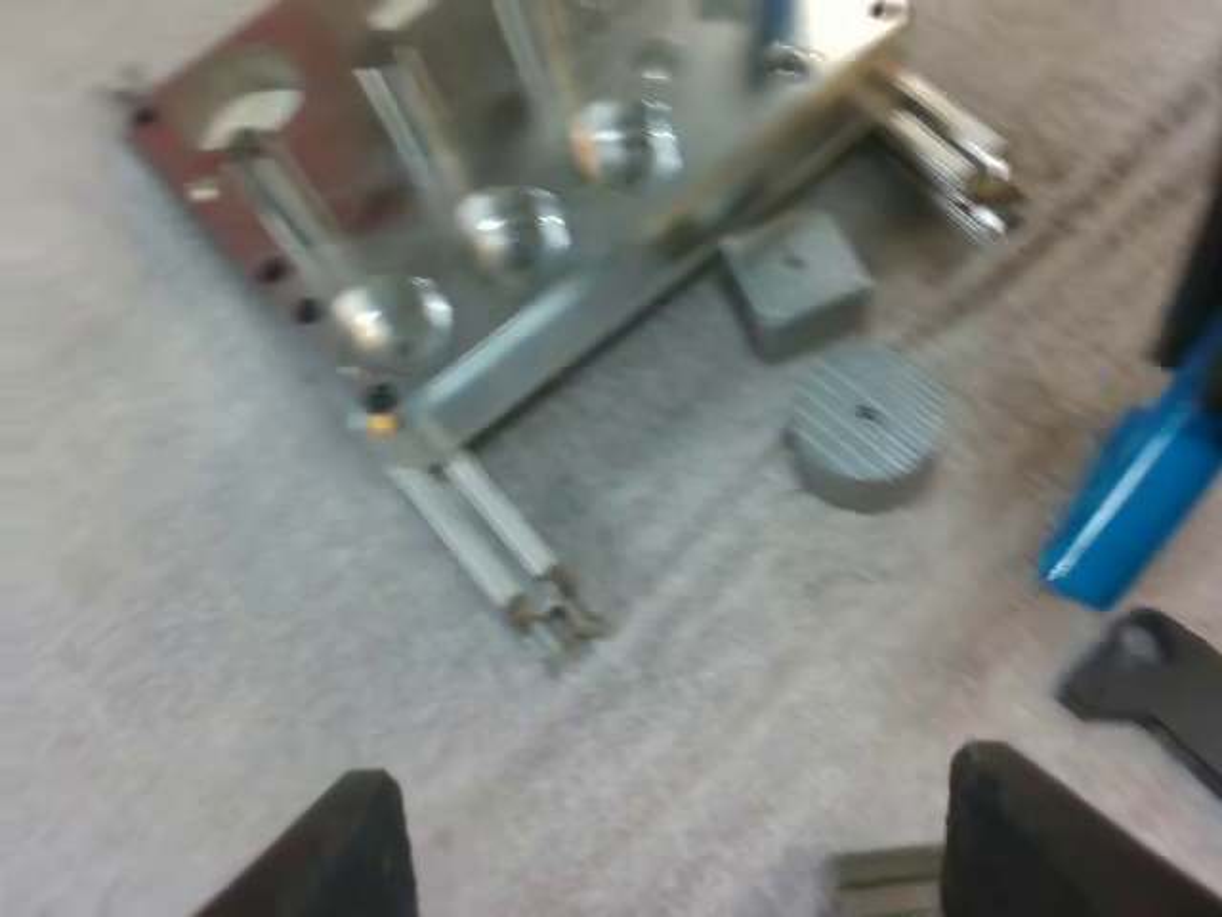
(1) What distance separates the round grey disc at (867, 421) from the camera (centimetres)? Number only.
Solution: 38.4
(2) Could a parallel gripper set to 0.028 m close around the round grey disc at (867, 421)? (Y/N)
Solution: N.
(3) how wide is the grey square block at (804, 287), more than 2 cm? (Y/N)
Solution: Y.
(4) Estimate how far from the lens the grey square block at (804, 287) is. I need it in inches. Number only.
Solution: 16.0
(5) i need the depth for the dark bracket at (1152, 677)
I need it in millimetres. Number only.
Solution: 356
